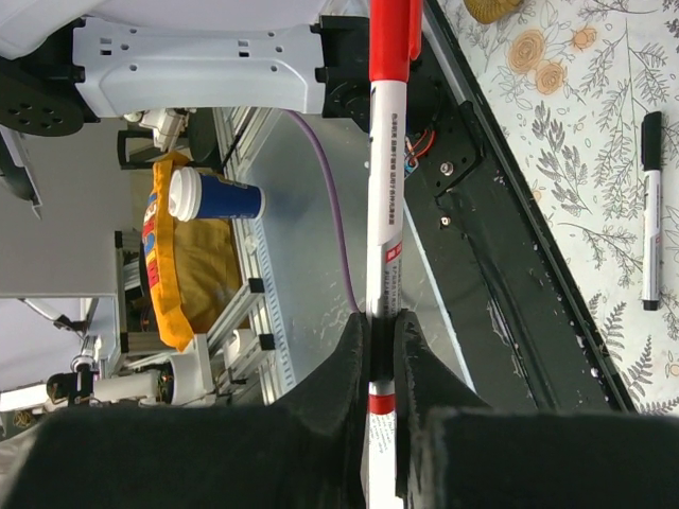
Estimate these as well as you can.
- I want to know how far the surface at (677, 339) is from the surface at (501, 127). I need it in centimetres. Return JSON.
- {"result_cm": 23.9}
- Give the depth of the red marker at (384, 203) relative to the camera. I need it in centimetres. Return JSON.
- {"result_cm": 12.4}
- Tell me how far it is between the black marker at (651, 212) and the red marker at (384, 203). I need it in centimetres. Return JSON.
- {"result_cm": 27.5}
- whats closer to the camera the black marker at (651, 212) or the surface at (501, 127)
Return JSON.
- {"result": "black marker at (651, 212)"}
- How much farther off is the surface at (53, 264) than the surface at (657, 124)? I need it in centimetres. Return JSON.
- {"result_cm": 164.7}
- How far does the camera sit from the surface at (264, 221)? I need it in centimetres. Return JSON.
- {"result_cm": 85.6}
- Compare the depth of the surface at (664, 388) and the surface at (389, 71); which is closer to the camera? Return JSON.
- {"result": "surface at (389, 71)"}
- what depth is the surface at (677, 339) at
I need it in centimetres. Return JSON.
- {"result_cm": 29.2}
